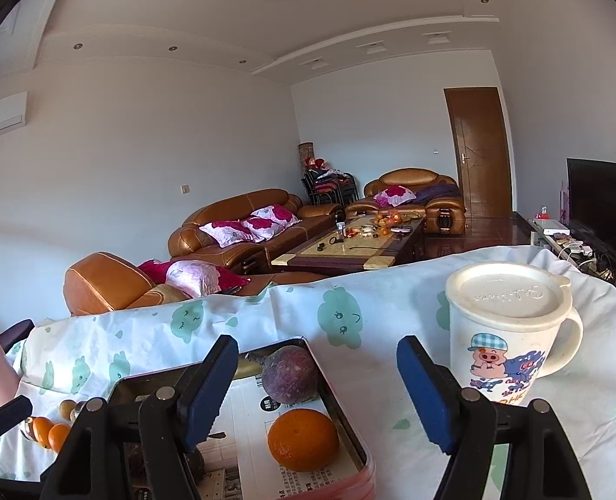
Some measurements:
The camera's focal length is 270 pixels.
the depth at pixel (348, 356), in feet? 0.8
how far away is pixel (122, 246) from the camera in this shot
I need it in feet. 6.8
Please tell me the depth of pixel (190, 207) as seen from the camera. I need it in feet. 9.0
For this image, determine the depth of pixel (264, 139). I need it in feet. 12.5
